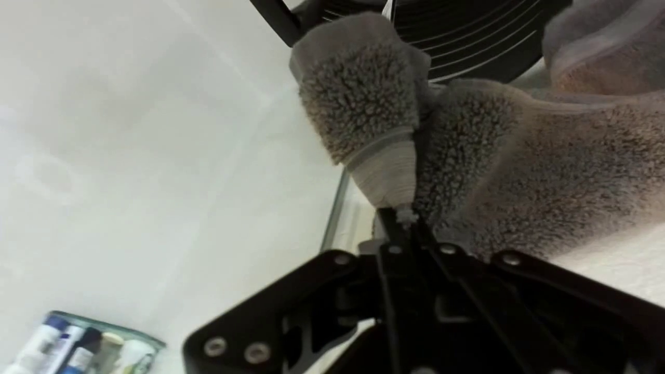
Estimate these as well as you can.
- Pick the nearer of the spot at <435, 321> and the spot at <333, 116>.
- The spot at <435, 321>.
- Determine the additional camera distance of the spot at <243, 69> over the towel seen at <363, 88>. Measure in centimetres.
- About 154.9 cm.
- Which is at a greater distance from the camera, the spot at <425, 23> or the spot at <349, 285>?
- The spot at <425, 23>.
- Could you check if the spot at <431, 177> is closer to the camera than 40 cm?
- Yes.
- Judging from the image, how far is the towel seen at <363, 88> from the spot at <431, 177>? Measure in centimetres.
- About 5.2 cm.
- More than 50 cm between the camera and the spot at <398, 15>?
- Yes.
